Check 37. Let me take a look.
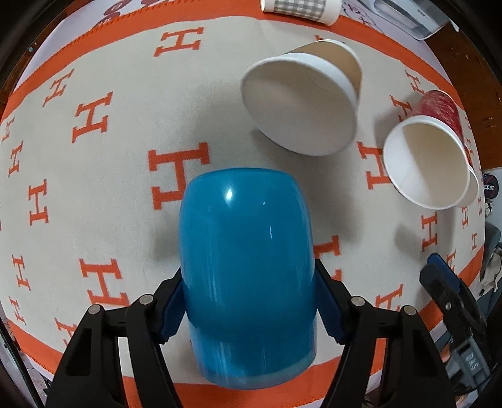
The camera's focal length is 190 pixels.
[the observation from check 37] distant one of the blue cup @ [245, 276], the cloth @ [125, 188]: the cloth
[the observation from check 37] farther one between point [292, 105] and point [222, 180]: point [292, 105]
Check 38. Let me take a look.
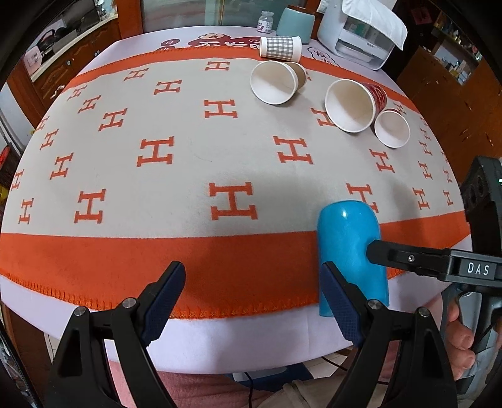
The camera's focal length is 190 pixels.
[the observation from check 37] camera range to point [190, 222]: 8.2 cm
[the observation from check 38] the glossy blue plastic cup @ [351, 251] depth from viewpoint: 14.7 cm
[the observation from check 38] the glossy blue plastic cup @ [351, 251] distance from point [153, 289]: 15.0 cm
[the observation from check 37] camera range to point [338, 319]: 6.4 cm
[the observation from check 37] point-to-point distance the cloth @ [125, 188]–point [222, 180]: 9.3 cm
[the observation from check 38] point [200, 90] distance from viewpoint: 26.1 cm
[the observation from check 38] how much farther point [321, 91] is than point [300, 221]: 10.8 cm
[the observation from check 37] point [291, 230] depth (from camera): 8.1 cm
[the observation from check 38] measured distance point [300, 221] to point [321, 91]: 28.7 cm
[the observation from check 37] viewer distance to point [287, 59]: 6.9 cm
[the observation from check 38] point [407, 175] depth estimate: 27.1 cm
